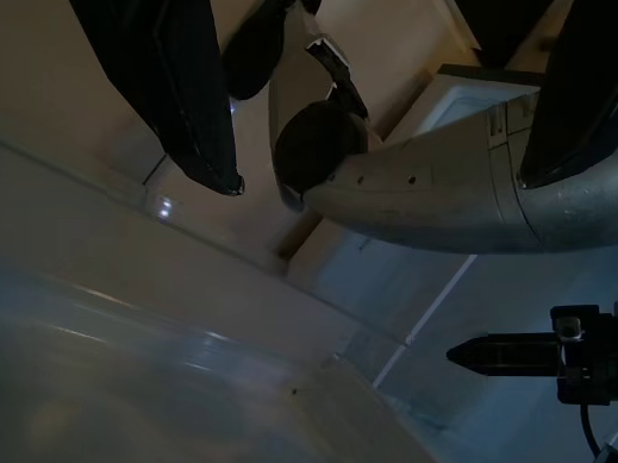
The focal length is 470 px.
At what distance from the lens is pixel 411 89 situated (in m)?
0.82

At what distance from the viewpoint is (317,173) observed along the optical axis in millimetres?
358

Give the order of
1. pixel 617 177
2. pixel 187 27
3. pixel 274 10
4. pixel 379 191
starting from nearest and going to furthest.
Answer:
pixel 187 27 → pixel 617 177 → pixel 379 191 → pixel 274 10

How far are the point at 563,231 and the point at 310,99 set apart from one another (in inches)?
9.95

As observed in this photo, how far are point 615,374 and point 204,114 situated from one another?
0.28m

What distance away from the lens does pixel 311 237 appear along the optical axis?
2.388 ft

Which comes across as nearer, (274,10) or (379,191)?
(379,191)

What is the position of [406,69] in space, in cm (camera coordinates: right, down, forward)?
(16.7, -27.4, 80.4)

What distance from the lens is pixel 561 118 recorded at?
0.297ft

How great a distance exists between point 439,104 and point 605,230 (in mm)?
586

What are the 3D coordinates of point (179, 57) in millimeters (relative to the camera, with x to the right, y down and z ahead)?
(-20, -27, 77)

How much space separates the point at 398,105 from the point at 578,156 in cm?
76.4

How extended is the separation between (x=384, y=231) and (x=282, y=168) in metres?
0.11

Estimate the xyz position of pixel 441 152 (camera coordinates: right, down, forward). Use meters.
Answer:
(0.079, -0.047, 0.281)

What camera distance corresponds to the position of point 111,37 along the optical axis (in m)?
0.07

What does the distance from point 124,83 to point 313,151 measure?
0.960 feet

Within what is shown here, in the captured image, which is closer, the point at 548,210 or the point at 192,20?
the point at 192,20

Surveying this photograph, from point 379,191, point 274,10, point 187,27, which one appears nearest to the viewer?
point 187,27

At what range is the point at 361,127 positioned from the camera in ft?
1.23

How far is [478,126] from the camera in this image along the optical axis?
27.0 cm

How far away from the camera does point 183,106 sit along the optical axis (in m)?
0.08

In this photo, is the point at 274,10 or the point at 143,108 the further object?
the point at 274,10

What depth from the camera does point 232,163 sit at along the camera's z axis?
0.11 metres
